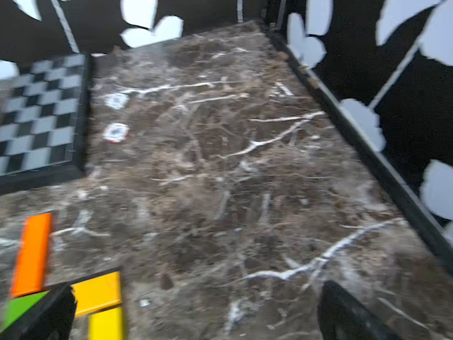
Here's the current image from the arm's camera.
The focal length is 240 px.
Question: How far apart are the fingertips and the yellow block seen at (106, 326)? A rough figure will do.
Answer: 21 cm

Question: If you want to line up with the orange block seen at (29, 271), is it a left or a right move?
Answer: Left

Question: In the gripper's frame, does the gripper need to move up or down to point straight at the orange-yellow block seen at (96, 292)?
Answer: Down

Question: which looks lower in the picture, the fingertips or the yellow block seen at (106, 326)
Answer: The yellow block seen at (106, 326)

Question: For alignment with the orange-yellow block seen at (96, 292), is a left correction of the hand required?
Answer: Yes

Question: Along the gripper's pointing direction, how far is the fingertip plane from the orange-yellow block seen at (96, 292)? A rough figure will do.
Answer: 10 cm

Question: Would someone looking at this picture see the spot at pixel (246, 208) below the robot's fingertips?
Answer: No

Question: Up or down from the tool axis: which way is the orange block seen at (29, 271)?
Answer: Down

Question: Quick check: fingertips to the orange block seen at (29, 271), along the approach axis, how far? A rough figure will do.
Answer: 12 cm

